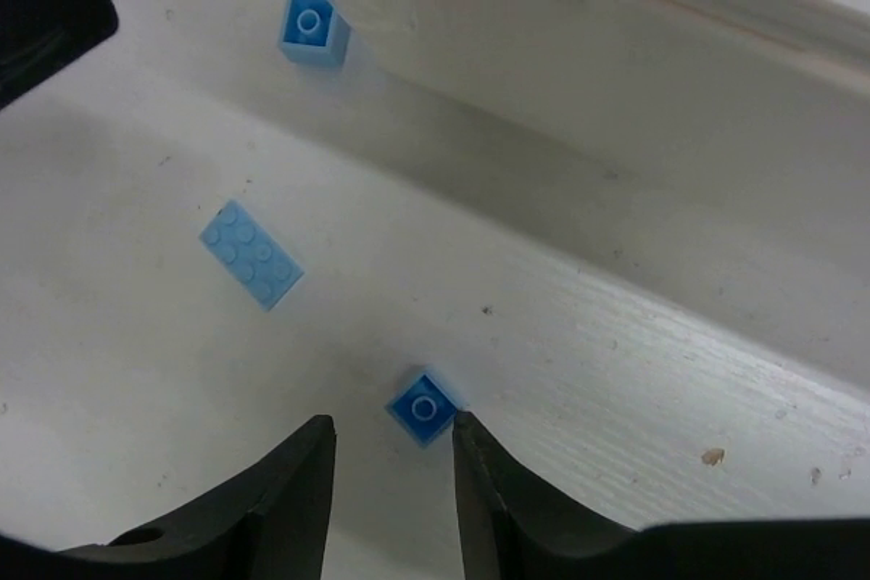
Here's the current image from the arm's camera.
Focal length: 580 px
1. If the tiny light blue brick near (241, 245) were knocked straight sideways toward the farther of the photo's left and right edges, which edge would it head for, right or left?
right
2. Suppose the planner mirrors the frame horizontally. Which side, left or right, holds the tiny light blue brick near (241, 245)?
right
